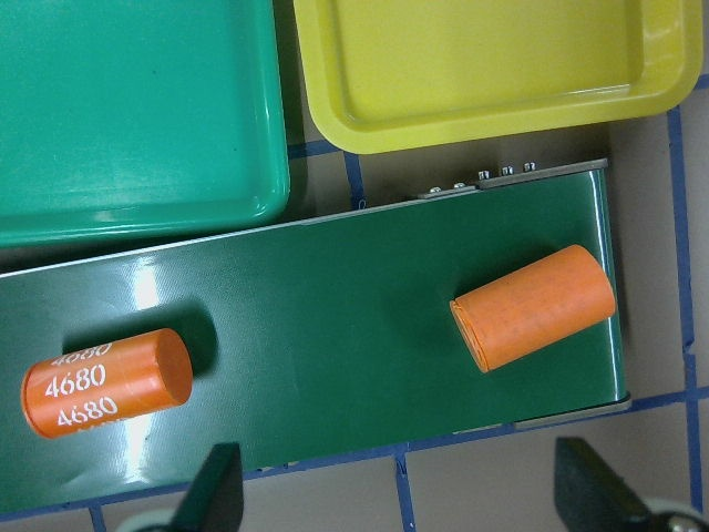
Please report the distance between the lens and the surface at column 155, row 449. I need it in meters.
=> ~0.325 m
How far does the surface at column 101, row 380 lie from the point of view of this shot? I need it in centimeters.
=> ~28.9 cm
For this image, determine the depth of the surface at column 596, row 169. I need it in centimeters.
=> ~30.7 cm
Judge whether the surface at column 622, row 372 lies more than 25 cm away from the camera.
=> Yes
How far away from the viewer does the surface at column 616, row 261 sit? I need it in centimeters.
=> ~38.7 cm
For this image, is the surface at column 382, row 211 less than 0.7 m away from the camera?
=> Yes
